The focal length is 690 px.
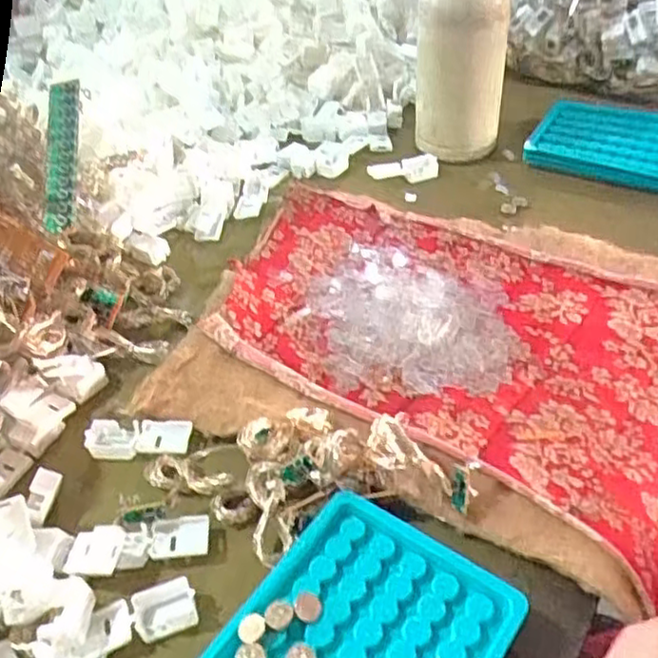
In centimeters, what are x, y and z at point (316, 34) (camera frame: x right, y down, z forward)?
(-1.2, -27.7, 65.2)

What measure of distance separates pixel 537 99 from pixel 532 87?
1.2 centimetres

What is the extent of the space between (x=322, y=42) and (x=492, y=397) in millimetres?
425

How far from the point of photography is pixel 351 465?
0.332m

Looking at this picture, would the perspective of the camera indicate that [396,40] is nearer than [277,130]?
No

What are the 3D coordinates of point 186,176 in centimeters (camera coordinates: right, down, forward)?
(-11.2, -12.0, 54.5)

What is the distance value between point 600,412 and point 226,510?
199 mm

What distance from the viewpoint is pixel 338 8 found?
671mm

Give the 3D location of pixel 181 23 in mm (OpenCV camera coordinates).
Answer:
(-142, -294, 666)

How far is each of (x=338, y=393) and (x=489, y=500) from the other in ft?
0.337

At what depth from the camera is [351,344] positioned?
413 mm

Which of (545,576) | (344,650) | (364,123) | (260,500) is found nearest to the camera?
(344,650)

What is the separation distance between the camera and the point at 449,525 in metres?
0.328

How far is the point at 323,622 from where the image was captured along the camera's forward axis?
0.282 meters

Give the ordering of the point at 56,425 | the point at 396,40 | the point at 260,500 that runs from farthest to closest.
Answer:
the point at 396,40, the point at 56,425, the point at 260,500

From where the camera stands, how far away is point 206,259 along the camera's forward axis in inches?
19.80

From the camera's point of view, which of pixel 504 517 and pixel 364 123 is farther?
pixel 364 123

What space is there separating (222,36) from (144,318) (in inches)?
13.44

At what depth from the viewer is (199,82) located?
62.1cm

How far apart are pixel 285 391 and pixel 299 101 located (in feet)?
1.102

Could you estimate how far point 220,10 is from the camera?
65.7 cm

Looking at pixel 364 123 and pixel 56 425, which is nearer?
pixel 56 425

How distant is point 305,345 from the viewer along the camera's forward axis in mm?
416
